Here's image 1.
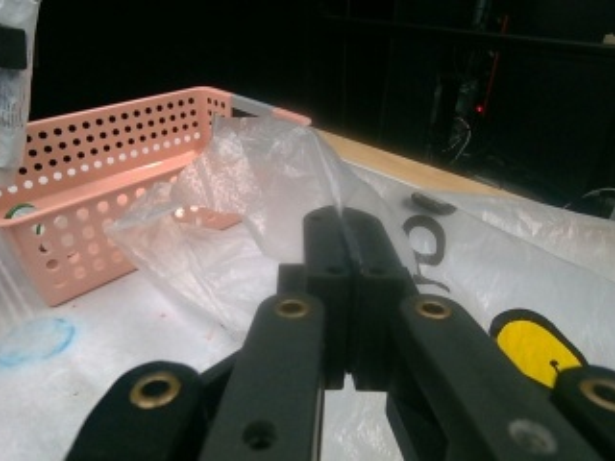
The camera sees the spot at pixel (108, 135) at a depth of 0.480 m.
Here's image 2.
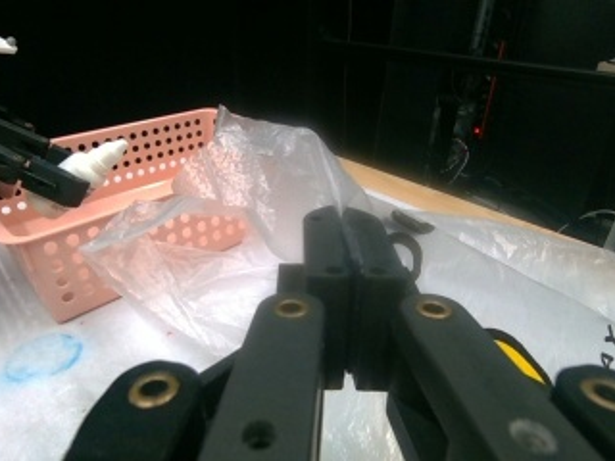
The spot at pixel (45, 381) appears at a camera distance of 0.276 m.
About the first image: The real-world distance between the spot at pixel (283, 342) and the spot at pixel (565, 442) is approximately 0.038 m.
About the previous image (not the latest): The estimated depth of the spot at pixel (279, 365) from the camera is 0.059 m.
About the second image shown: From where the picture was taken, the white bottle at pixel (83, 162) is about 0.308 m away.
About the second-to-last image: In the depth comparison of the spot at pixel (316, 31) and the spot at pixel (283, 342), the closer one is the spot at pixel (283, 342).
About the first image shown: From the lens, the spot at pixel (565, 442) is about 0.047 m away.
